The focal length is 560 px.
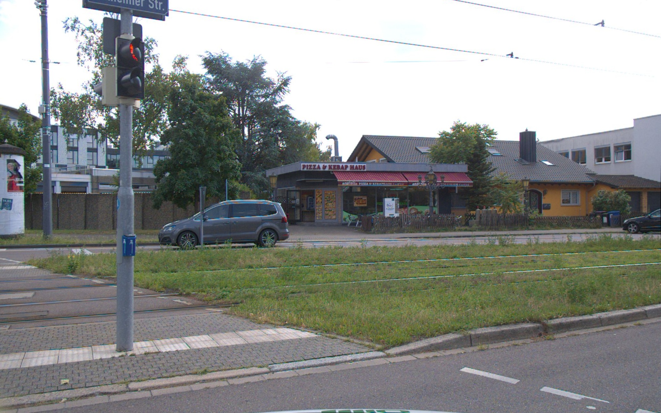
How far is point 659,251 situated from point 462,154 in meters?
22.2

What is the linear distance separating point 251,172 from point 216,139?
25.6m

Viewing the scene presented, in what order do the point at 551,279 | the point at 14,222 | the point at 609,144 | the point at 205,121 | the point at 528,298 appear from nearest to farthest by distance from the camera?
1. the point at 528,298
2. the point at 551,279
3. the point at 14,222
4. the point at 205,121
5. the point at 609,144

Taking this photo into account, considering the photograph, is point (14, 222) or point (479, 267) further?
point (14, 222)

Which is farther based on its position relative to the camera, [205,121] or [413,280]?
[205,121]

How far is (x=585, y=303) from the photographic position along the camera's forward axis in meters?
7.58

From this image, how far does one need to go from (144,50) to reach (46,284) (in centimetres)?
703

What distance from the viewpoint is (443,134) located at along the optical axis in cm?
4103

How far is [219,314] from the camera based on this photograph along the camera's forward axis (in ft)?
24.6

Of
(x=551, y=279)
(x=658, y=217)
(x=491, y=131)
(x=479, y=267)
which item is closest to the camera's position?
(x=551, y=279)

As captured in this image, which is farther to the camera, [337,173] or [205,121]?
[337,173]

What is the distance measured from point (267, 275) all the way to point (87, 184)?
1969 inches

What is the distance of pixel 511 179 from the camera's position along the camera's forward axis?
36759 mm

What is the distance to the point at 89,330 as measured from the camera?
258 inches

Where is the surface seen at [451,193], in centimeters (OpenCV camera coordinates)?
(808, -66, 3902)

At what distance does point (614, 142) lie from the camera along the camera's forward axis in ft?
183

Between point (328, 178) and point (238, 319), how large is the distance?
29.7 meters

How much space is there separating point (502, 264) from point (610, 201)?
3006 centimetres

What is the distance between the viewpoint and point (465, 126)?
40.1 metres

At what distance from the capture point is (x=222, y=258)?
14503 mm

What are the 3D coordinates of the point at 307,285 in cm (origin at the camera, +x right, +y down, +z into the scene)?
(-51, 140, 997)

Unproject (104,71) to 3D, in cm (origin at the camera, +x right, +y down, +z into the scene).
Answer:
(-236, -128, 567)

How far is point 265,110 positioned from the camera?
61.0m
